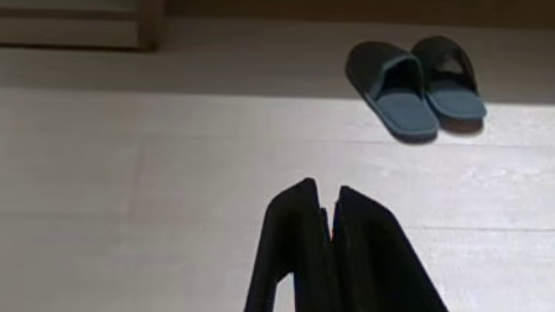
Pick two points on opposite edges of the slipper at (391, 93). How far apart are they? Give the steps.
True size ~ 10.6 cm
Opposite edges: (373, 108), (422, 70)
Size in the image = sqrt((422 - 373)**2 + (108 - 70)**2) = 62 px
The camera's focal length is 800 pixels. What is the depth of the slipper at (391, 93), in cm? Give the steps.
Depth = focal length * true size / size in the image = 800 * 10.6 / 62 = 136.8 cm
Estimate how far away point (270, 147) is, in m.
1.244
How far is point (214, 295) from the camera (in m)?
1.008
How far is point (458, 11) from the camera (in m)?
1.590
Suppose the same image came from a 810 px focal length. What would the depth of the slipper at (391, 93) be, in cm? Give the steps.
Depth = focal length * true size / size in the image = 810 * 10.6 / 62 = 138.5 cm
